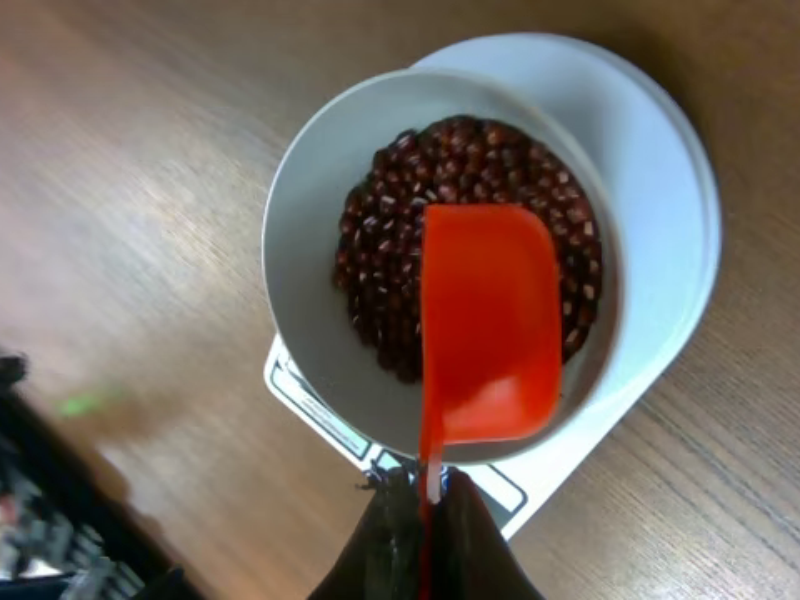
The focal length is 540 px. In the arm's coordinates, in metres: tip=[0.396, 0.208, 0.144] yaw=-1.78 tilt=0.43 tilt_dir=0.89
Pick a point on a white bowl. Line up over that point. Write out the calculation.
White bowl: at (395, 102)
Spot straight below the gripper: (471, 448)
Error right in the image ≈ -0.048 m
Error up in the image ≈ 0.076 m
Image right, in the arm's axes = (cos(yaw), sin(yaw)) = (cos(-1.78), sin(-1.78)) = (-0.208, -0.978)
Image up, in the arm's axes = (-sin(yaw), cos(yaw)) = (0.978, -0.208)
Move = error right × image right + error up × image up = -0.048 × (-0.208, -0.978) + 0.076 × (0.978, -0.208) = (0.084, 0.031) m
Target = tip + move = (0.396, 0.208) + (0.084, 0.031) = (0.480, 0.239) m
Length of the move = √(0.084² + 0.031²) = 0.090 m
Lined up before the move (within 0.02 m)? 0.090 ≥ 0.02, so no
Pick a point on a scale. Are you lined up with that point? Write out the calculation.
Scale: at (629, 124)
Spot straight below the gripper: (471, 448)
Error right in the image ≈ 0.020 m
Error up in the image ≈ 0.071 m
Image right, in the arm's axes = (cos(yaw), sin(yaw)) = (cos(-1.78), sin(-1.78)) = (-0.208, -0.978)
Image up, in the arm's axes = (-sin(yaw), cos(yaw)) = (0.978, -0.208)
Move = error right × image right + error up × image up = 0.020 × (-0.208, -0.978) + 0.071 × (0.978, -0.208) = (0.065, -0.034) m
Target = tip + move = (0.396, 0.208) + (0.065, -0.034) = (0.461, 0.174) m
Length of the move = √(0.065² + (-0.034)²) = 0.073 m
Lined up (within 0.02 m)? 0.073 ≥ 0.02, so no
